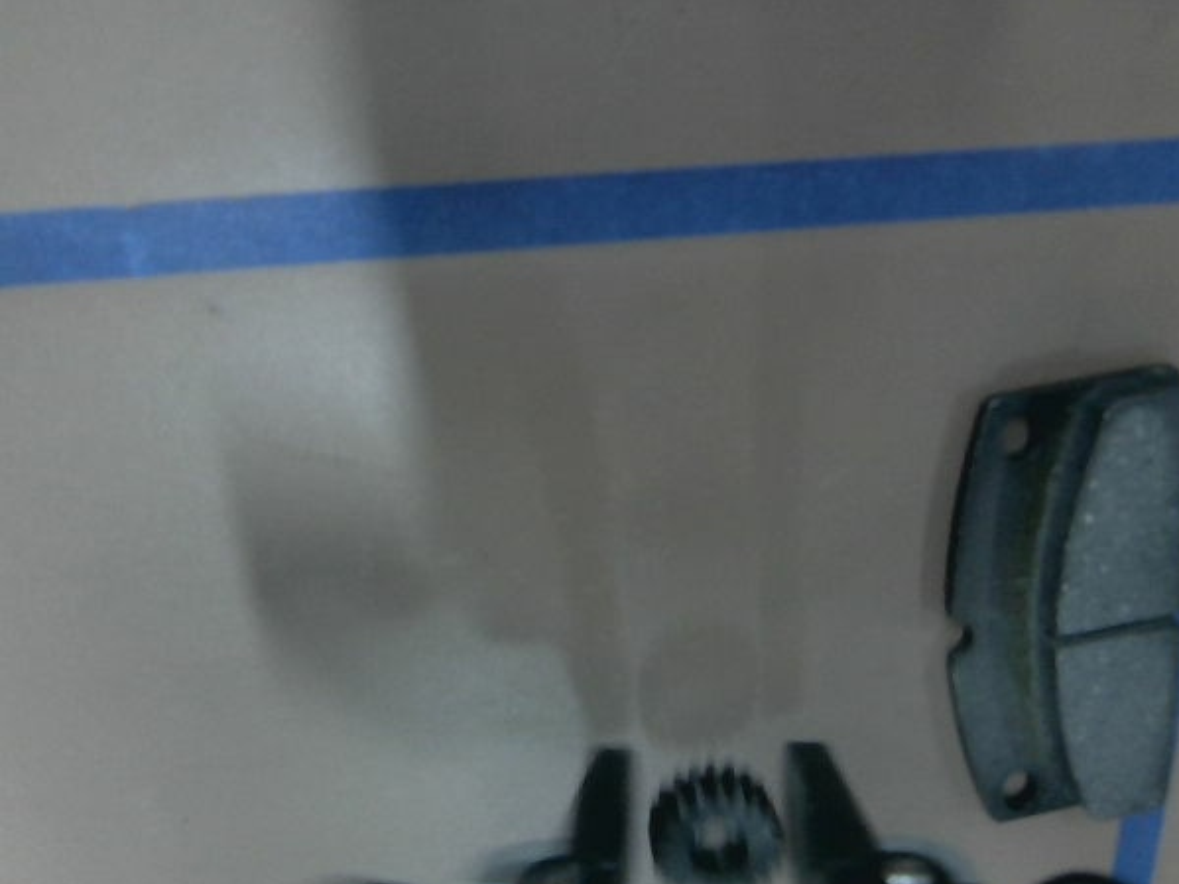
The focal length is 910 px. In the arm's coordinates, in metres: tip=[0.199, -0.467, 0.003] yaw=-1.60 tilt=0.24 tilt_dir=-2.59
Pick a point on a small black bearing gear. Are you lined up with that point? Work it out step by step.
Small black bearing gear: at (715, 831)
Going straight down, the gripper lands at: (705, 799)
Offset right in the image ≈ 0.000 m
Offset up in the image ≈ -0.004 m
Image right, in the arm's axes = (cos(yaw), sin(yaw)) = (cos(-1.60), sin(-1.60)) = (-0.029, -1.000)
Image up, in the arm's axes = (-sin(yaw), cos(yaw)) = (1.000, -0.029)
Move = offset right * image right + offset up * image up = 0.000 * (-0.029, -1.000) + (-0.004) * (1.000, -0.029) = (-0.004, 0.000) m
New position = tip + move = (0.199, -0.467) + (-0.004, 0.000) = (0.195, -0.467) m
Length of the move = sqrt((-0.004)^2 + 0.000^2) = 0.004 m
Lined up (within 0.02 m)? 0.004 < 0.02, so yes
